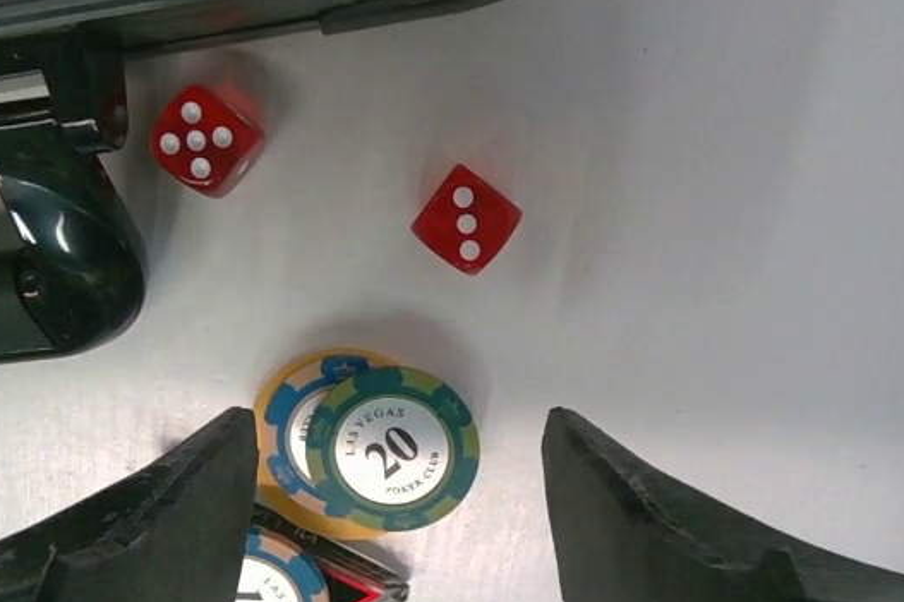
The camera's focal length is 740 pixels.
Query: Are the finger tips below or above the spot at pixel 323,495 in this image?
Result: Above.
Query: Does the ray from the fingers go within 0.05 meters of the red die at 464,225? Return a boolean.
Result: True
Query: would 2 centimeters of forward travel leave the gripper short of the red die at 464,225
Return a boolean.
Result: True
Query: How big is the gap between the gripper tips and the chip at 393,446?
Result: 2.1 centimeters.
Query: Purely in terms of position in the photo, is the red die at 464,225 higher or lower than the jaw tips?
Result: Higher.
